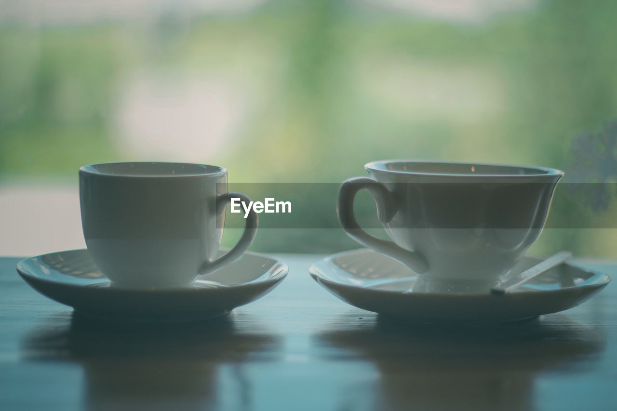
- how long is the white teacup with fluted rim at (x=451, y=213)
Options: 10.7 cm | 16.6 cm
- 10.7 cm
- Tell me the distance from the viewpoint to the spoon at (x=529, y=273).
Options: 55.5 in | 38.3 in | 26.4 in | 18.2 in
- 18.2 in
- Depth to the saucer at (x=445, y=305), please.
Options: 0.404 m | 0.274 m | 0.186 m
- 0.404 m
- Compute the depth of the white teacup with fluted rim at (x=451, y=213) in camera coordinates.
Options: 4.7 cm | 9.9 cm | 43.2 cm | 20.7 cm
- 43.2 cm
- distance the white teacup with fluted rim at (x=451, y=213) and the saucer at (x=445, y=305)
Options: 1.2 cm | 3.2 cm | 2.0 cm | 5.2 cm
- 5.2 cm
